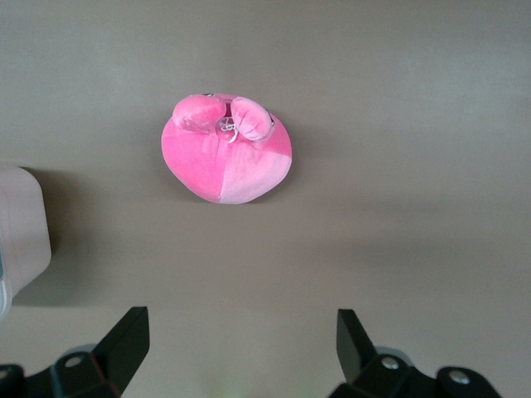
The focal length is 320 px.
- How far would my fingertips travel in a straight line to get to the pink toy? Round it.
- 25 centimeters
